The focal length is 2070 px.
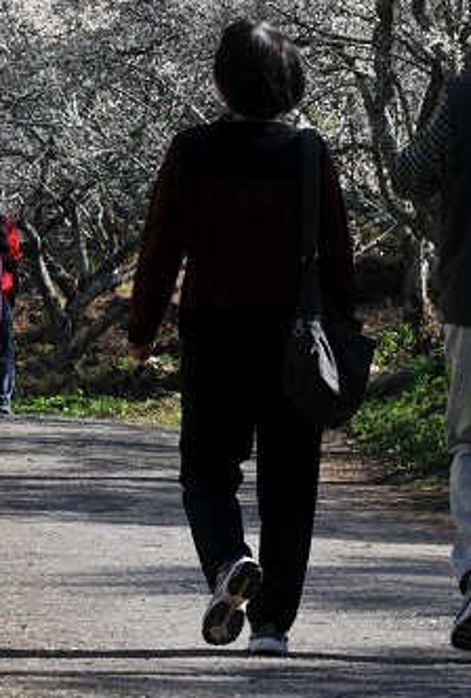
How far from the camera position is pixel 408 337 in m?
25.9

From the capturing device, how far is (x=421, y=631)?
7.48 metres

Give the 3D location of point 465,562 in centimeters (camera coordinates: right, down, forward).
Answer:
(71, 65, 639)

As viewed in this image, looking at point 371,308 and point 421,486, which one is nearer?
point 421,486

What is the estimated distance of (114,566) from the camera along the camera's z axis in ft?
30.4

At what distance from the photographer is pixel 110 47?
110 ft

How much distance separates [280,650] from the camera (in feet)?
21.9

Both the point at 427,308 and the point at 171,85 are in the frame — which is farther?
the point at 171,85

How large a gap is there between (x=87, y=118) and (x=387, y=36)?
20.2 m

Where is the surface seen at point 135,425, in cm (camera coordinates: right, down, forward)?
(-107, 81, 2233)

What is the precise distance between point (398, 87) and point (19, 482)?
7.59 meters

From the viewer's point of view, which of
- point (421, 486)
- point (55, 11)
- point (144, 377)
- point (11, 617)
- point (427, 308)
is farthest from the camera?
point (55, 11)

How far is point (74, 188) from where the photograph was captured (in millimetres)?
36515

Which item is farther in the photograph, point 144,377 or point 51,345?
point 51,345

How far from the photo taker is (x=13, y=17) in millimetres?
34837

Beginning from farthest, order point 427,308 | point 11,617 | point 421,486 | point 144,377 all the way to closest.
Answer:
point 144,377
point 427,308
point 421,486
point 11,617

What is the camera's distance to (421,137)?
6.39 m

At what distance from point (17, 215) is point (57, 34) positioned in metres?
4.26

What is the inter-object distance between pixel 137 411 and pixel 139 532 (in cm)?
1620

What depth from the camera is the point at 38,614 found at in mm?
7810

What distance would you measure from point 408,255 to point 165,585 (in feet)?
57.5

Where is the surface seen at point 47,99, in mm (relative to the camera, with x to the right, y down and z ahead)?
(-3306, -4365, 36212)

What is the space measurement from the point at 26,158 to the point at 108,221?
3610mm
